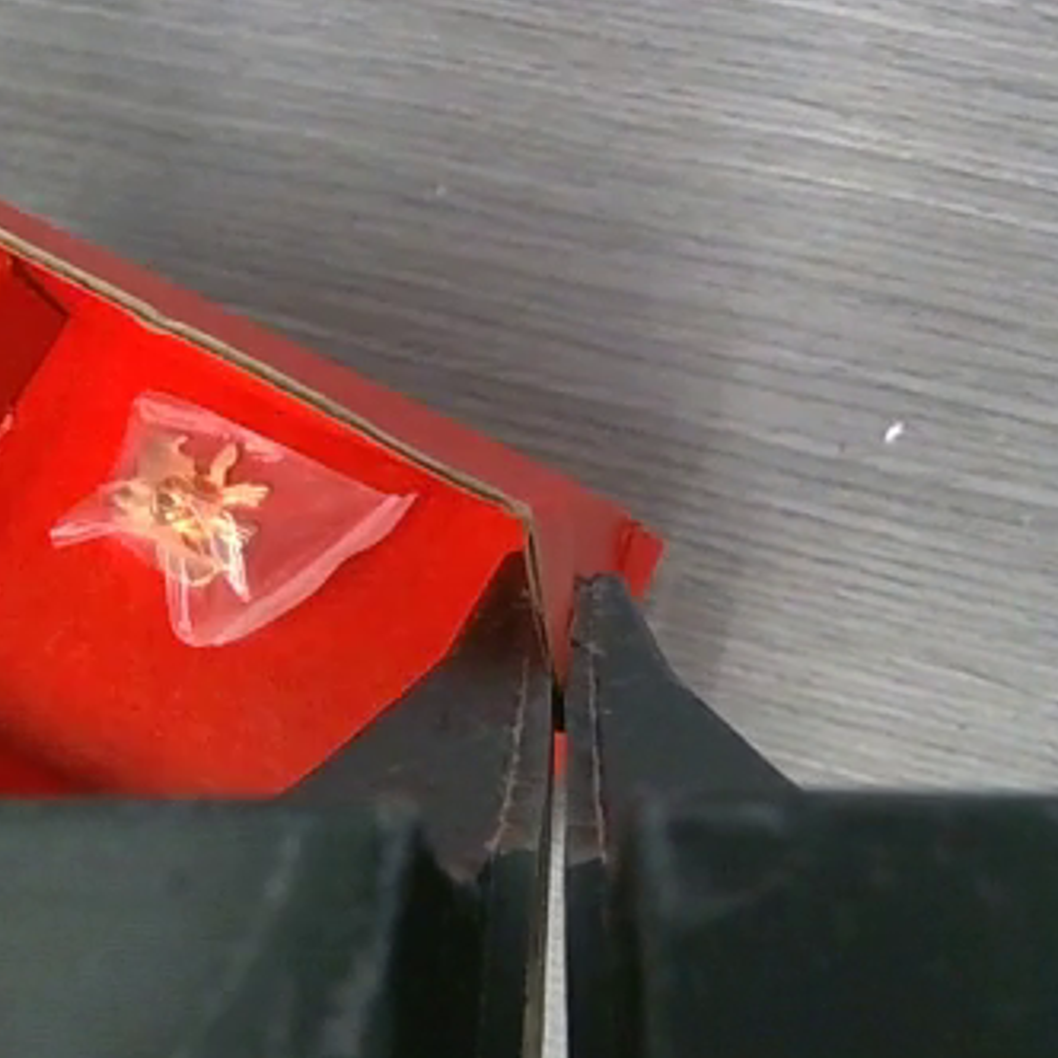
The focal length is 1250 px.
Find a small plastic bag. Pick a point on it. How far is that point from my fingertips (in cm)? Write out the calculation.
Where the fingertips would meet: at (561, 592), depth ≈ 14.9 cm
Small plastic bag: at (243, 524), depth ≈ 22.6 cm
Forward = object depth − fingertip depth = 22.6 − 14.9 = 7.7 cm
Right of the fingertips ≈ -5.9 cm
Down from the fingertips ≈ -0.3 cm
Distance = √(forward² + right² + down²) = √(7.7² + (-5.9)² + (-0.3)²) = 9.7 cm
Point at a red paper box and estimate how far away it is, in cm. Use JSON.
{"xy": [11, 664], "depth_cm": 23.3}
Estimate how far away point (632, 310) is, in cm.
22.4
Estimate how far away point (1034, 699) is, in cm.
20.9
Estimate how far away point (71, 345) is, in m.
0.237
